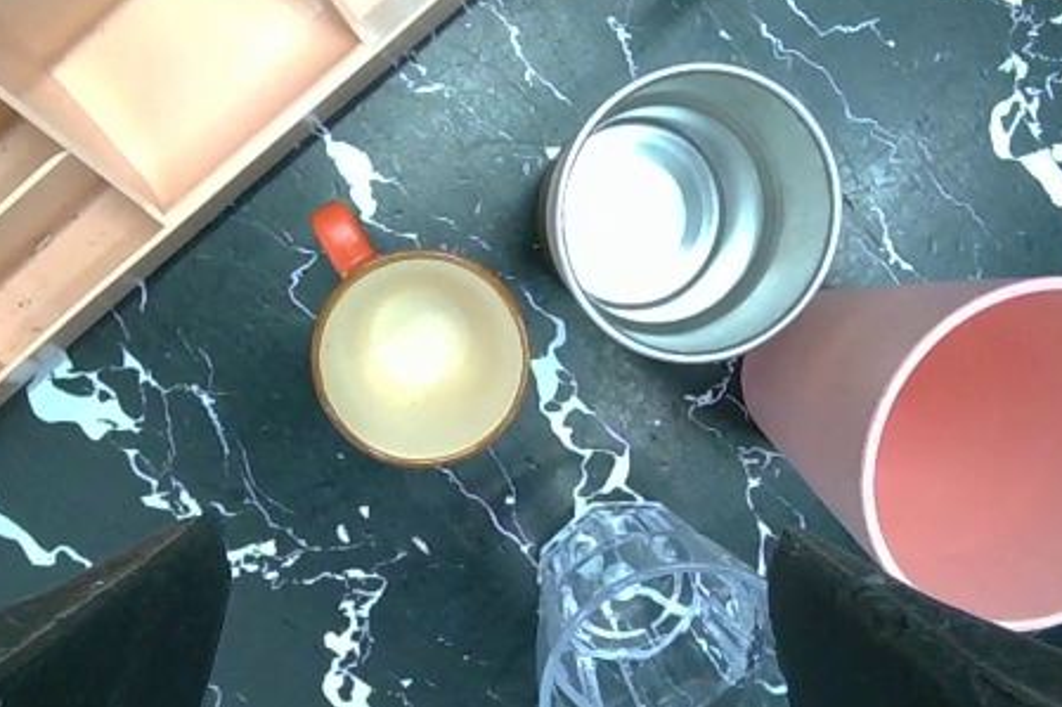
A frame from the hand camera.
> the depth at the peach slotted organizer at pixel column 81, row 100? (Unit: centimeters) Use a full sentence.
From the lens, the peach slotted organizer at pixel column 81, row 100 is about 27.6 cm away.
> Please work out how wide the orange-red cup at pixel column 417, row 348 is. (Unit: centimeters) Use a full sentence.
A gripper closing on the orange-red cup at pixel column 417, row 348 needs an opening of about 6.1 cm.
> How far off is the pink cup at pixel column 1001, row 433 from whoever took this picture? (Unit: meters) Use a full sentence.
From the viewpoint of this photo, the pink cup at pixel column 1001, row 433 is 0.282 m away.
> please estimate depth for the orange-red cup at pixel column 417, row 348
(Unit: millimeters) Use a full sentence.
The range from the camera to the orange-red cup at pixel column 417, row 348 is 277 mm.
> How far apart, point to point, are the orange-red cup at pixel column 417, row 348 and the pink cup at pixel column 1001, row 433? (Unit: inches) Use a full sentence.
Taking depth into account, the orange-red cup at pixel column 417, row 348 and the pink cup at pixel column 1001, row 433 are 7.1 in apart.
